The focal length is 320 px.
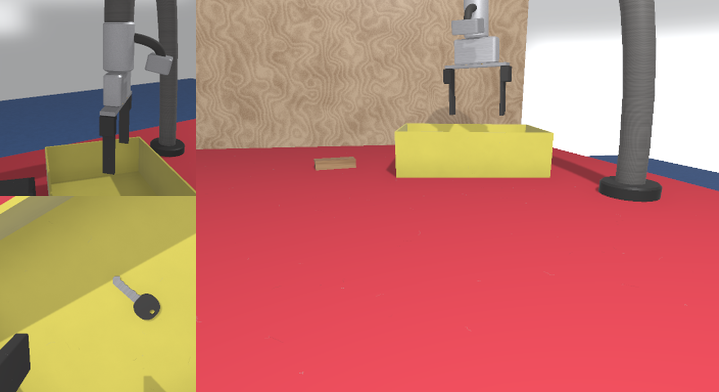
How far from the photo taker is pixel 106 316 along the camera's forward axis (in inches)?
10.26

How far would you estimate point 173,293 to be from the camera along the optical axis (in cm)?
25.1

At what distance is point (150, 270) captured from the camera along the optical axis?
0.248 m

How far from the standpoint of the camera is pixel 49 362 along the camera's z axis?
0.901 ft
